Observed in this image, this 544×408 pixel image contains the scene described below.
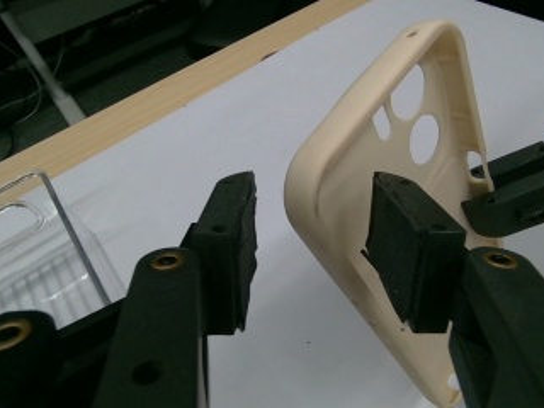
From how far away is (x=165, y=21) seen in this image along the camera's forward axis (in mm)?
1899

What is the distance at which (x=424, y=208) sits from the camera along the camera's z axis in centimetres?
7.7

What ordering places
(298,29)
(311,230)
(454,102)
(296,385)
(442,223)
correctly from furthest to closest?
(298,29), (296,385), (454,102), (311,230), (442,223)

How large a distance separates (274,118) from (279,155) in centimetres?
5.4

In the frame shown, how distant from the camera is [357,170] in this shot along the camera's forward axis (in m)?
0.110

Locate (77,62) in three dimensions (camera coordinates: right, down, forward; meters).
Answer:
(-0.897, -0.656, 1.742)

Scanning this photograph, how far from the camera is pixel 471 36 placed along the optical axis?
0.426 meters

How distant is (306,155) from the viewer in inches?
3.57

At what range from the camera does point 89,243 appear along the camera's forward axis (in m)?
0.308

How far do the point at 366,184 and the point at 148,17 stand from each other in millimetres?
2172

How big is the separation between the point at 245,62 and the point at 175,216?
0.859ft

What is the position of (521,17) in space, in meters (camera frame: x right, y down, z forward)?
(0.311, -0.233, 0.442)

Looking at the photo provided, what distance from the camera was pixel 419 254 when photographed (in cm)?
7.0

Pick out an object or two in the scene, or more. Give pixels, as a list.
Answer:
- case [356, 143]

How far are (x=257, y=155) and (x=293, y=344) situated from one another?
17.7cm

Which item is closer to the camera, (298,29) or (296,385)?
(296,385)

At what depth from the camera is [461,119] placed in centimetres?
13.3

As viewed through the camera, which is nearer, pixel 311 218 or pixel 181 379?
pixel 181 379
